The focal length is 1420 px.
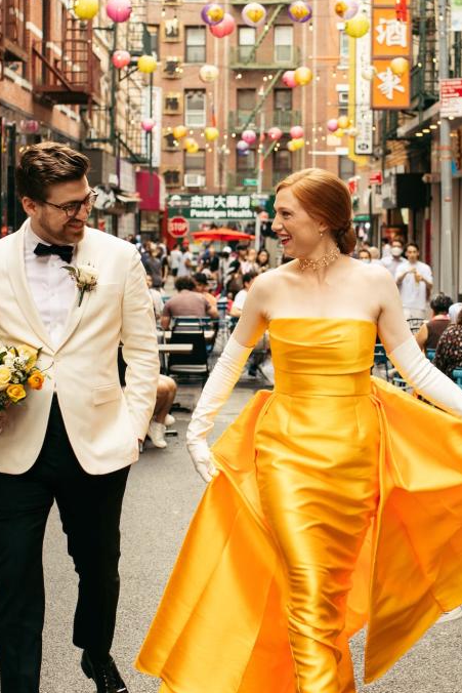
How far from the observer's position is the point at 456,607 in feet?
17.6

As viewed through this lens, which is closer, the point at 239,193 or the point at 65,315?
the point at 65,315

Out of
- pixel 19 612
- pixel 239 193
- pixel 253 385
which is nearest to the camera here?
pixel 19 612

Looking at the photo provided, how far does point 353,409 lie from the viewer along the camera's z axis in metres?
5.14

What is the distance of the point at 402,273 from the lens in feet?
67.8

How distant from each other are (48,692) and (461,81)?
59.0 ft

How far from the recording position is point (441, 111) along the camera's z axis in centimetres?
2281

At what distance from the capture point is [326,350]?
5.12 meters

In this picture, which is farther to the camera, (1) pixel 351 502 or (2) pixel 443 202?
(2) pixel 443 202

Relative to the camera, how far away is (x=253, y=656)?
205 inches

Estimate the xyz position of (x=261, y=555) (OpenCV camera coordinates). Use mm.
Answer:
(113, 761, 5277)

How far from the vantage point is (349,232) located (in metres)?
5.35

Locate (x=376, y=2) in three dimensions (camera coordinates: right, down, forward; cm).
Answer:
(390, -920, 3757)

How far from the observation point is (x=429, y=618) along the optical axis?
17.5ft

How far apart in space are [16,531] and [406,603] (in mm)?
1457

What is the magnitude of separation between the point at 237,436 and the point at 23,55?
19996 millimetres

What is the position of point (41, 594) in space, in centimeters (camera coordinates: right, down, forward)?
(-65, 84, 493)

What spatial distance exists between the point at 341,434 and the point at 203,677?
39.7 inches

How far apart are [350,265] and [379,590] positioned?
1189mm

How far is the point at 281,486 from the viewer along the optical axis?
199 inches

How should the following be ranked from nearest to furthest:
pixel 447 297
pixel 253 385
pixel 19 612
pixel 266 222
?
pixel 19 612 → pixel 447 297 → pixel 253 385 → pixel 266 222

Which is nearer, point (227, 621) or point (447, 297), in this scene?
point (227, 621)

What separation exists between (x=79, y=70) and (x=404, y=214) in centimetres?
1776
